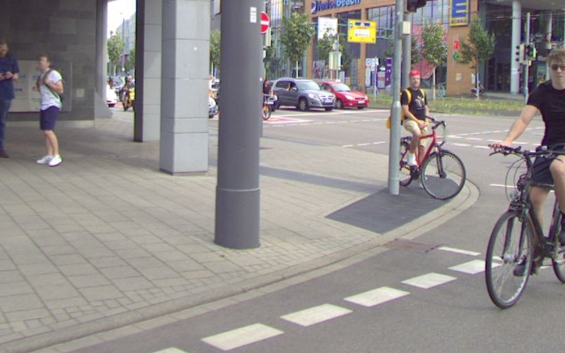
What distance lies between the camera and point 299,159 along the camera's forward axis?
45.0ft

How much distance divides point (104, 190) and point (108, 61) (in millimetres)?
17241

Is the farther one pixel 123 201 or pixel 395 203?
pixel 395 203

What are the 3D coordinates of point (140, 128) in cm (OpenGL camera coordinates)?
(-334, 107, -1591)

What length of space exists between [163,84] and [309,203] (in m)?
3.51

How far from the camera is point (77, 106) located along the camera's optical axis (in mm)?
19094

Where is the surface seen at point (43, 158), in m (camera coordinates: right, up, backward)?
(-3.86, 0.27, -10.89)

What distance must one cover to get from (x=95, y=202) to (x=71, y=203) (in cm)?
29

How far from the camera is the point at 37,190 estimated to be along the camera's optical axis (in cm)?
838

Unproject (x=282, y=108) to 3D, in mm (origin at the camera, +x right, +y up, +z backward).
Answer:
(-42, 3157, -33513)

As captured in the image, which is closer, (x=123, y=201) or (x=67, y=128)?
(x=123, y=201)

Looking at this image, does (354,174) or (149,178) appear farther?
(354,174)

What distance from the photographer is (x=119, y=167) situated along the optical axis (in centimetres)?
1075

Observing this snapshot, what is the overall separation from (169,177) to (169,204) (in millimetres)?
1958

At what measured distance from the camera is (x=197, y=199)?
8.56 meters

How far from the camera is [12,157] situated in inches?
429

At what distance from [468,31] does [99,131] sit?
6286cm

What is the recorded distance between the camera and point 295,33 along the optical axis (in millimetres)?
44305

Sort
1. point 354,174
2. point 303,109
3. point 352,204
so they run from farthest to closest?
point 303,109 → point 354,174 → point 352,204

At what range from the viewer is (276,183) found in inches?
405

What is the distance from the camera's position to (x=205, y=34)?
54.5m

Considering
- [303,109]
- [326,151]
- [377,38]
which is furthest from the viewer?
[377,38]

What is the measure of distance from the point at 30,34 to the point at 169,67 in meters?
9.12
